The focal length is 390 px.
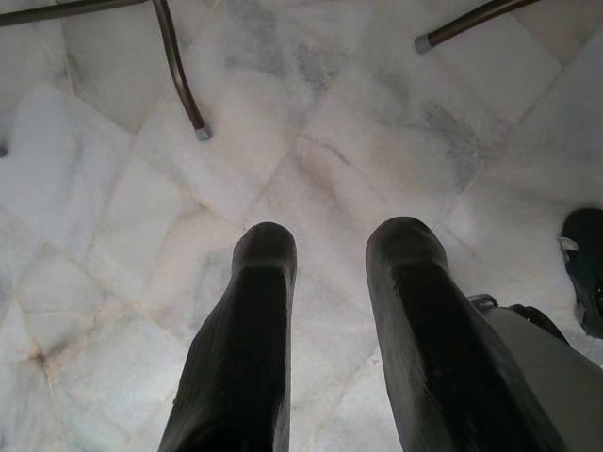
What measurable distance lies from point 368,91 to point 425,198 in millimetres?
187

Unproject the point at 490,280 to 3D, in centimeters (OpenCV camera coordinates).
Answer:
(27.0, 8.0, 56.3)

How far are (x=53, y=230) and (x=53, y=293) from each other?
4.80 inches

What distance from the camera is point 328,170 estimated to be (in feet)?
1.994

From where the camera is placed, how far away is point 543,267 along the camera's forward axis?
21.55 inches

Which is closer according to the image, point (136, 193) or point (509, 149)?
point (509, 149)

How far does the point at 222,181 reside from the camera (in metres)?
0.642

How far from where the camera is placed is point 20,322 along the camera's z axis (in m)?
0.755

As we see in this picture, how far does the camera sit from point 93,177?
0.704m

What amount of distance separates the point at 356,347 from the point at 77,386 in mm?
538

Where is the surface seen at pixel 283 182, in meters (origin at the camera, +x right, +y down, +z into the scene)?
(-0.038, -0.071, 0.622)

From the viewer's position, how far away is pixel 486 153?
22.15 inches

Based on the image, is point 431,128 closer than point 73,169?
Yes

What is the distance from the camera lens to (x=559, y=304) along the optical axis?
54.0 centimetres

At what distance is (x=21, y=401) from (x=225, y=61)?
764mm

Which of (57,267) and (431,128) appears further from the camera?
(57,267)

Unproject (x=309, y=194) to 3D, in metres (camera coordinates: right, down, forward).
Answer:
(0.005, -0.050, 0.615)

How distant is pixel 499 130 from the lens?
559mm

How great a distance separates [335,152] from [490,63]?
0.258m

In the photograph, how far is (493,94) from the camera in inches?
22.05

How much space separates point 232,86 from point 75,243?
417mm
